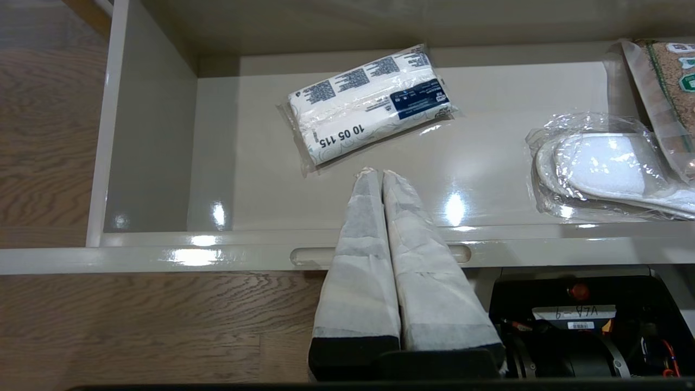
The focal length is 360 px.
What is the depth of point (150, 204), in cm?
38.8
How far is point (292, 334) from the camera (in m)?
0.809
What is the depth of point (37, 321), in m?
0.837
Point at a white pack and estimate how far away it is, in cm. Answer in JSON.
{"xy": [369, 103], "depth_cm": 43.8}
